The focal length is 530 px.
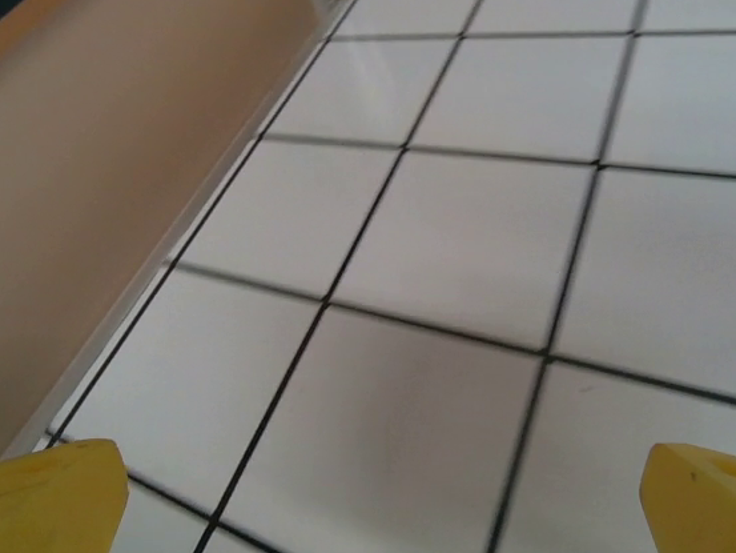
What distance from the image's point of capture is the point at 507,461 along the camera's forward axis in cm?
18.2

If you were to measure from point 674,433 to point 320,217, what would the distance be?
18.4 centimetres

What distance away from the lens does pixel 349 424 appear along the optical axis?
207 mm

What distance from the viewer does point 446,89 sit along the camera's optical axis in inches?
12.03

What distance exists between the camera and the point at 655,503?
0.293ft

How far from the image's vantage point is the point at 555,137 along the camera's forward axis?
0.26 meters

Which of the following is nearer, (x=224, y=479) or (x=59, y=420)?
(x=224, y=479)

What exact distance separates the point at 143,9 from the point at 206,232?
5.87 inches

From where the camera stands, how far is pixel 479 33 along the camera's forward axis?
1.075 feet

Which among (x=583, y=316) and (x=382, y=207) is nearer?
(x=583, y=316)

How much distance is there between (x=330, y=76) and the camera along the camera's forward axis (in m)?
0.35

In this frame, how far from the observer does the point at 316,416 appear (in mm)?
213

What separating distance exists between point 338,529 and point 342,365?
2.51 inches

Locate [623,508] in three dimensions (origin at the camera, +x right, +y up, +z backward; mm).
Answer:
(80, -73, -163)

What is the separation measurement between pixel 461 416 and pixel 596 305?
0.225ft

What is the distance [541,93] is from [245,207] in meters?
0.17

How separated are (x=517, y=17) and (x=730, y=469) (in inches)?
12.41

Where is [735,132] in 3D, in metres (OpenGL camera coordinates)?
(0.164, 0.064, -0.230)

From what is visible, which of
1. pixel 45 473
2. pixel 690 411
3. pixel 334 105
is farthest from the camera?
pixel 334 105

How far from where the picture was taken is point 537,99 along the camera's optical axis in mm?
279

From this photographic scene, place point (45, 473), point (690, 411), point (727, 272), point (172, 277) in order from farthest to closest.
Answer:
point (172, 277), point (727, 272), point (690, 411), point (45, 473)

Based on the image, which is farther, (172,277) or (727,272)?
(172,277)

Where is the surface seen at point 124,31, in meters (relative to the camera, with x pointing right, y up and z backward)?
(-0.146, 0.146, -0.314)
